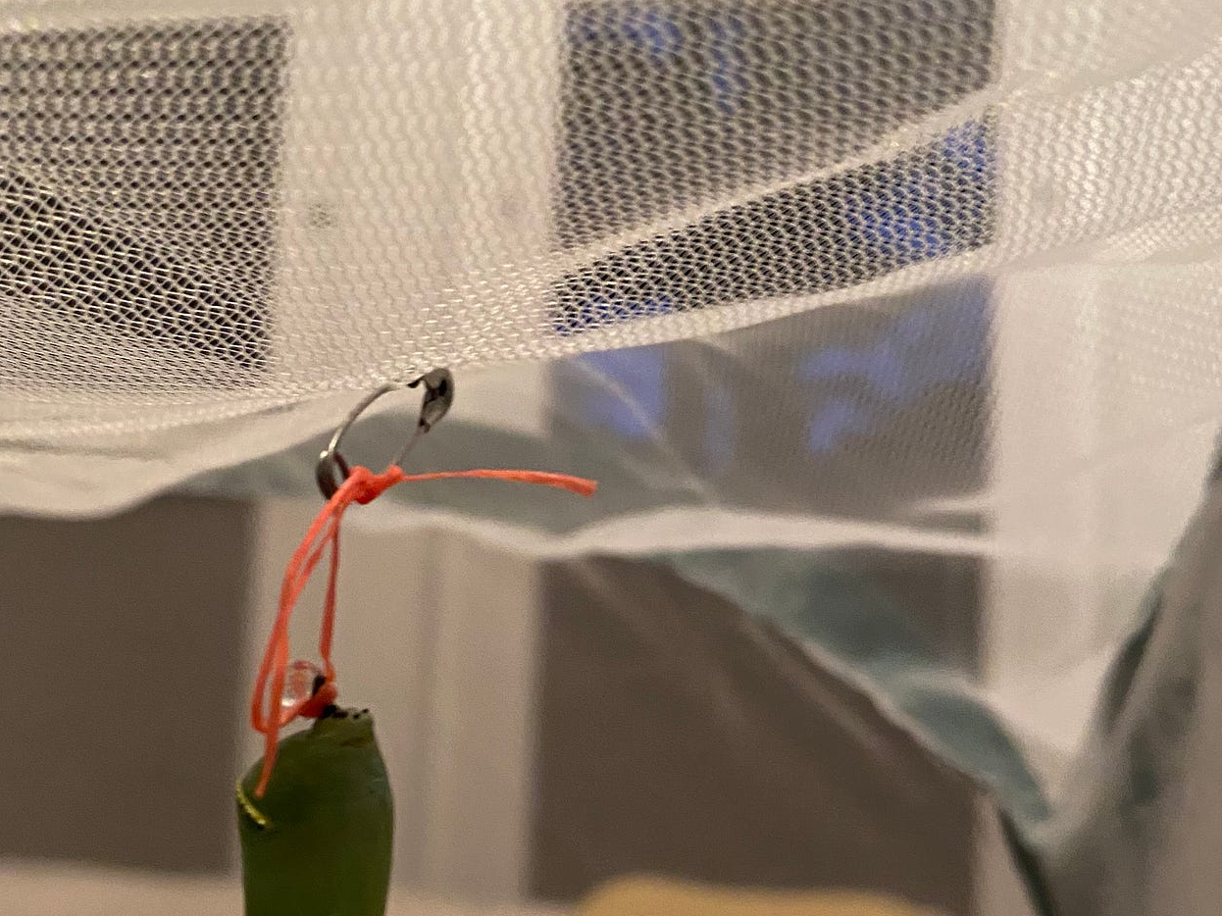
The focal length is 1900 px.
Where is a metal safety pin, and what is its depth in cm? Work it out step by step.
Location: (425, 424)
Edges: (314, 477), (451, 378)
Apparent size = sqrt((451 - 314)^2 + (477 - 378)^2) = 169 px
True size ≈ 1.3 cm
Distance = focal length * true size / apparent size = 1900 * 1.3 / 169 = 14.6 cm
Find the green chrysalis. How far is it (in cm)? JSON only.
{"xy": [316, 875], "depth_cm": 14.9}
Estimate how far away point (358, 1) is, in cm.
11.4
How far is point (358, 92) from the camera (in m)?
0.117
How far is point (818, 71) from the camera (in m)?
0.119
